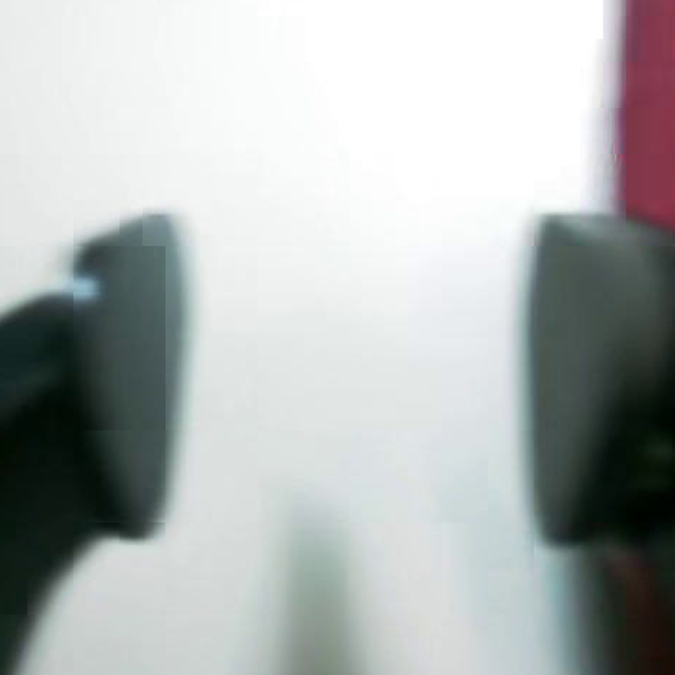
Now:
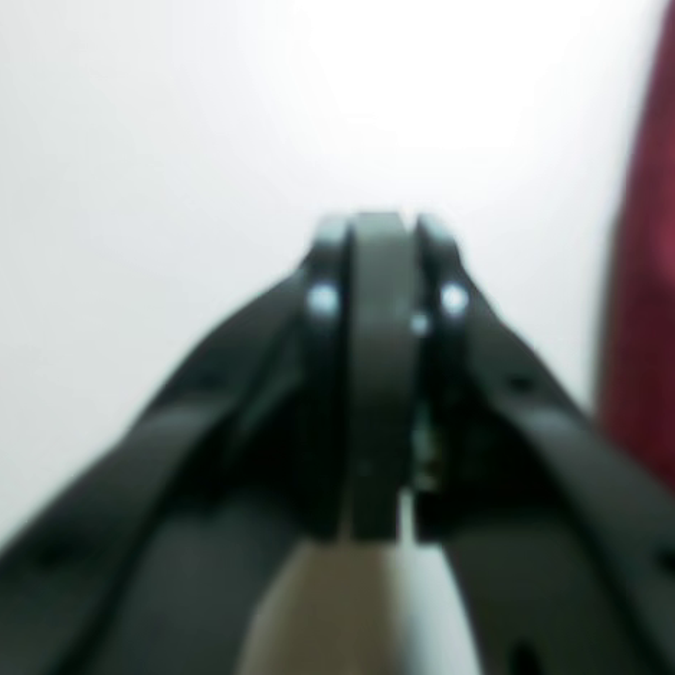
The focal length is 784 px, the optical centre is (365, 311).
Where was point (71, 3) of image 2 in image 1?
[93, 179]
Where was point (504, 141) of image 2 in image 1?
[458, 166]
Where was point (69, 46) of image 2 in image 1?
[98, 212]
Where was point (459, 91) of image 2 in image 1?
[407, 136]
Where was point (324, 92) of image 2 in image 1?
[295, 179]
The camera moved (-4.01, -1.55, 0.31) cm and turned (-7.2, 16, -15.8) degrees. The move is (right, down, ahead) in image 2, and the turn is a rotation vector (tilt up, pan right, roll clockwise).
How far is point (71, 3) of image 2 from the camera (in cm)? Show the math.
Same point in image 1: (93, 179)
Lens distortion: small
With the camera's turn undone = (93, 179) rotated by (7.2, -16, 15.8) degrees = (-127, -70)
Disparity in x = -127 - 71 = -198 px
Pixels from centre = -127 - 365 = -492 px
Depth = (focal length × move right - pixels from centre × move ahead) / disparity = (784 × (-4.01) - (-492) × 0.31) / (-198) = (-3143.84 - (-152.52)) / (-198) = -2991.32 / (-198) = 15.1 cm
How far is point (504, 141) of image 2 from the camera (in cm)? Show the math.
Same point in image 1: (458, 166)
Lens distortion: small
With the camera's turn undone = (458, 166) rotated by (7.2, -16, 15.8) degrees = (291, 64)
Disparity in x = 291 - 504 = -213 px
Pixels from centre = 291 - 365 = -74 px
Depth = (focal length × move right - pixels from centre × move ahead) / disparity = (784 × (-4.01) - (-74) × 0.31) / (-213) = (-3143.84 - (-22.94)) / (-213) = -3120.9 / (-213) = 14.7 cm
